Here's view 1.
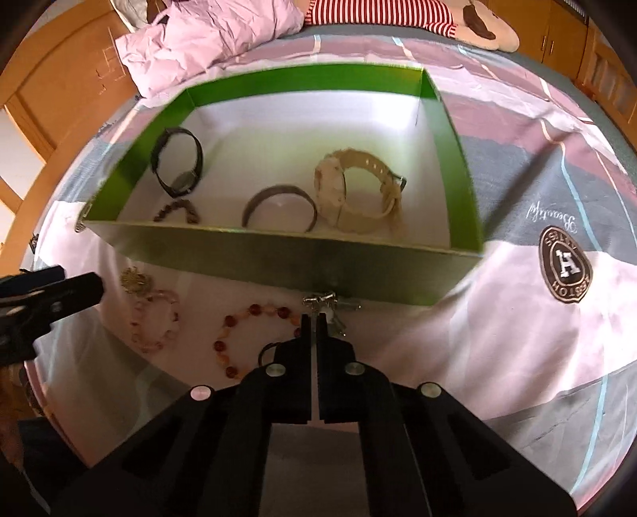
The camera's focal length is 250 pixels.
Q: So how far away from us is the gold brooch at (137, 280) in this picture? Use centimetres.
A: 17.6 cm.
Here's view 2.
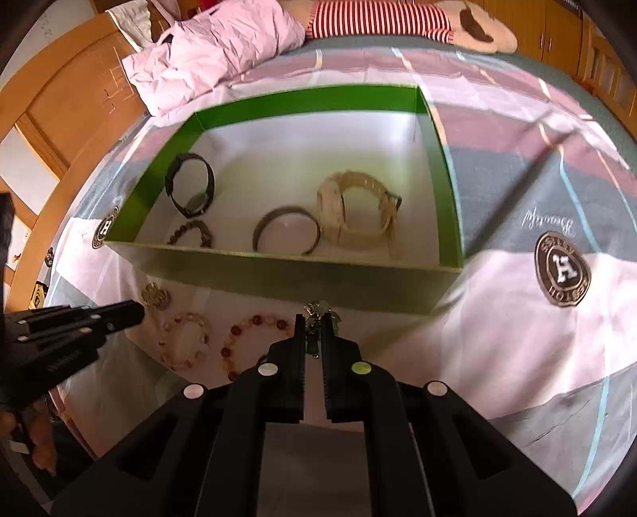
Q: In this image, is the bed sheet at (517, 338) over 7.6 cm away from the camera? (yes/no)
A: Yes.
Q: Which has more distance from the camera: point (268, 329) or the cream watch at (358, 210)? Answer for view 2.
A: The cream watch at (358, 210).
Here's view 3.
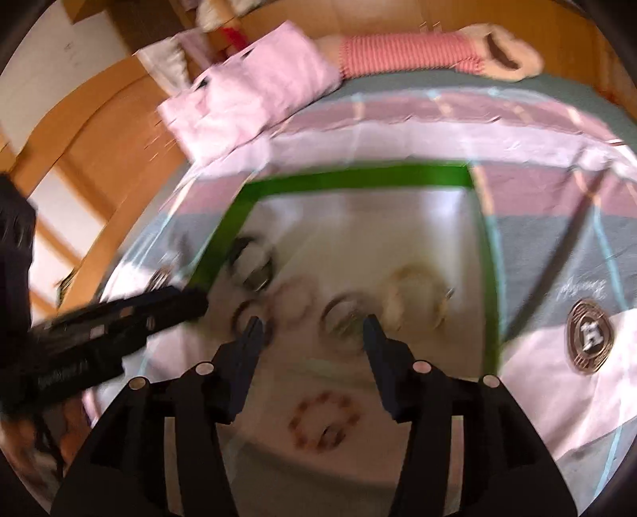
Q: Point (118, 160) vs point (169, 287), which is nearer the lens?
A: Point (169, 287).
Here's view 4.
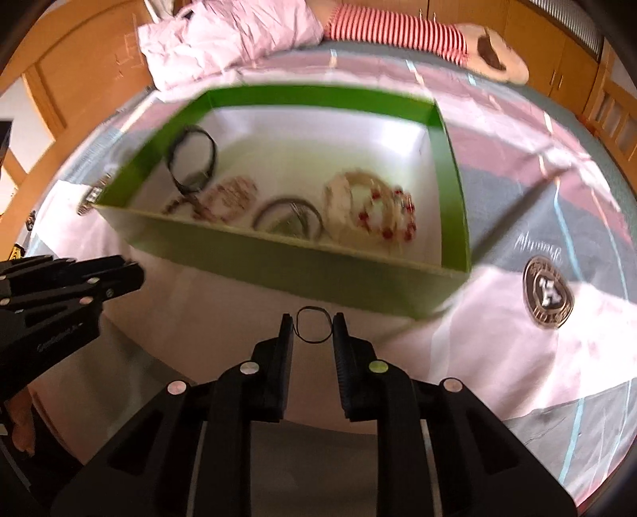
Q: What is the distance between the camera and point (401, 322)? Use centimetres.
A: 16.1 cm.
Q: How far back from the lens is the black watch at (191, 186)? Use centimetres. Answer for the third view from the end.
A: 27.6 cm.
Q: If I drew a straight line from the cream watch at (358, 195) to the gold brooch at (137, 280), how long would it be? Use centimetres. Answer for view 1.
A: 20.5 cm.
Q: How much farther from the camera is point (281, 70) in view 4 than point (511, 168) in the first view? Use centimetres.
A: 23.9 cm.
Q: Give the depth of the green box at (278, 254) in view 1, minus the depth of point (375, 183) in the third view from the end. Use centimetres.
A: -7.4 cm.
